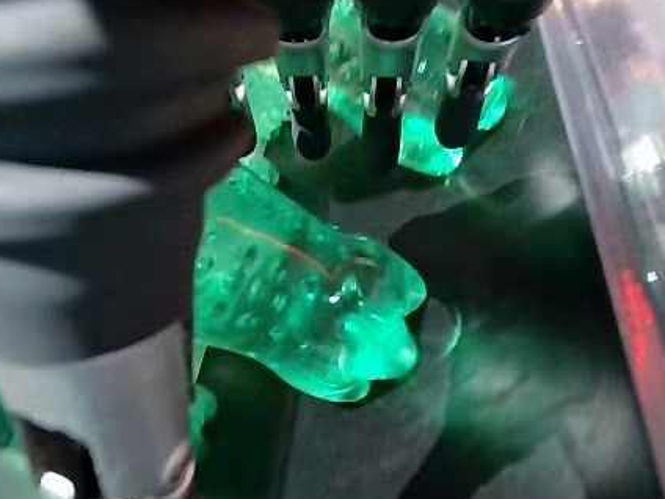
Tell me the distance between the camera and the spot at pixel (16, 55). (in millimetres)

43 mm.

Quick one: depth of the spot at pixel (102, 324)? (in millimetres)

63 mm from the camera.

Check whether the spot at pixel (204, 184) lies at a greater depth than the spot at pixel (179, 437). (Y/N)

N

How far would I have to move to get from the spot at pixel (16, 55) to the spot at pixel (102, 324) in a straight line? (in millimetres)

About 34 mm.

What is the distance between the camera and the spot at pixel (163, 245)? (in millimetres)

Approximately 62 mm.

Estimate the true distance between the spot at pixel (184, 306) and the spot at pixel (163, 245). (in millimetres)

I get 13 mm.

Distance from the spot at pixel (134, 438) to the spot at pixel (204, 184)? (in millimetres)

That's roughly 43 mm.

